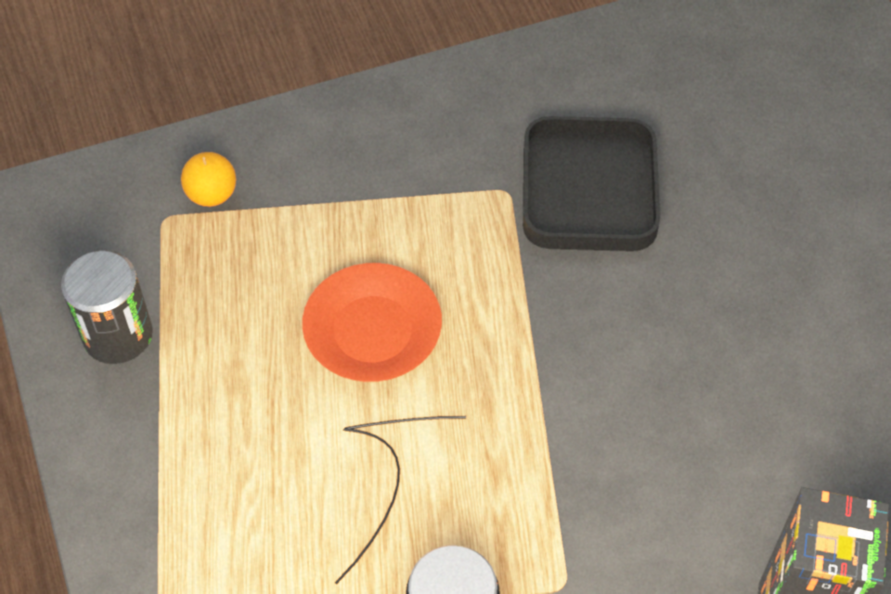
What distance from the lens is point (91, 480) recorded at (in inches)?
59.93

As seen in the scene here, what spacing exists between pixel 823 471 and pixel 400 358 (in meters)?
0.442

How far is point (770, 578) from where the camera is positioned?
1377 mm

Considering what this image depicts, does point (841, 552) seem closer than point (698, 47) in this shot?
Yes

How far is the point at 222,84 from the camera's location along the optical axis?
9.692ft

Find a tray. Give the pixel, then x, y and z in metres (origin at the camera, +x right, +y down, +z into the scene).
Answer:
(590, 184), at (0.163, -0.127, 1.715)

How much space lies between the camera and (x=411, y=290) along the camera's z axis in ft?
5.325

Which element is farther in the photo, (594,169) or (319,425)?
(594,169)

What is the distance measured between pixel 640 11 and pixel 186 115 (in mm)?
1283

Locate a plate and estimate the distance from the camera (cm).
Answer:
(371, 322), 161.3 cm

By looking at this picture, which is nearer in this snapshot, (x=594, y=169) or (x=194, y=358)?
(x=194, y=358)

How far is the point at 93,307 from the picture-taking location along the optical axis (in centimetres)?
150.3

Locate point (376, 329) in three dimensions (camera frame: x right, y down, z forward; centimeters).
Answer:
(-7.3, 3.5, 160.8)

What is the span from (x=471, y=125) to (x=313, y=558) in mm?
558

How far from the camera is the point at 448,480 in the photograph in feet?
4.980

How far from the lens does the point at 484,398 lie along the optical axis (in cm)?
156.8

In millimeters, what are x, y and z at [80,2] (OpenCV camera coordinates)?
(-734, -592, 3072)

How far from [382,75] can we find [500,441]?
1.648ft

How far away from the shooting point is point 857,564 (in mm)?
1245
